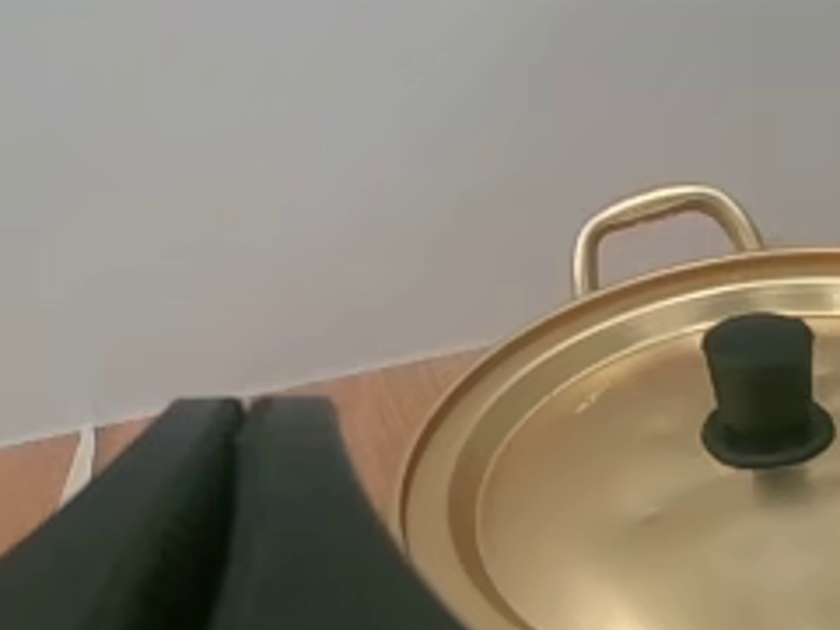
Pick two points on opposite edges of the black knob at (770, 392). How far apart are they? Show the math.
True span ≈ 3.2 cm
Edges: (770, 316), (770, 467)
Span in pixels = 467 - 316 = 151 px
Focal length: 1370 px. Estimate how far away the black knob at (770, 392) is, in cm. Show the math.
Depth = focal length × true span / span in pixels = 1370 × 3.2 / 151 = 29.0 cm
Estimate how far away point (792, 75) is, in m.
0.48
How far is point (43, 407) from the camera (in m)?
0.52
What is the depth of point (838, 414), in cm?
29.9
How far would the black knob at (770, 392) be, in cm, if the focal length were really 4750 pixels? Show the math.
Depth = focal length × true span / span in pixels = 4750 × 3.2 / 151 = 100.7 cm
